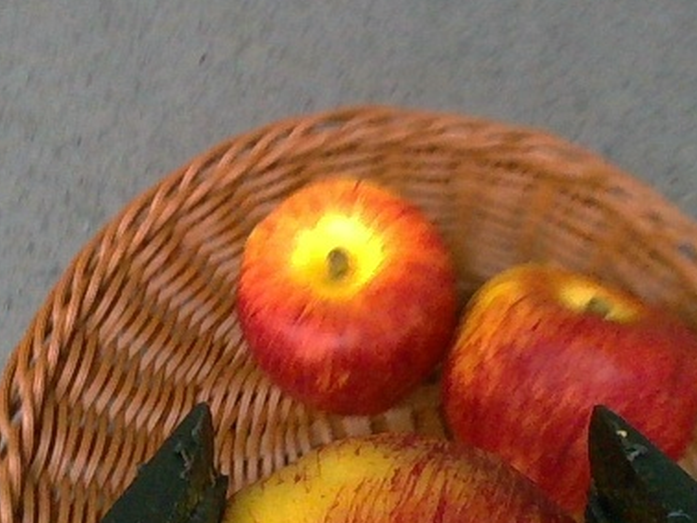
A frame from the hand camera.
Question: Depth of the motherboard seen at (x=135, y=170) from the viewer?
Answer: I can't tell, because I don't see any motherboard.

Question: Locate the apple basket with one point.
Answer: (x=76, y=383)

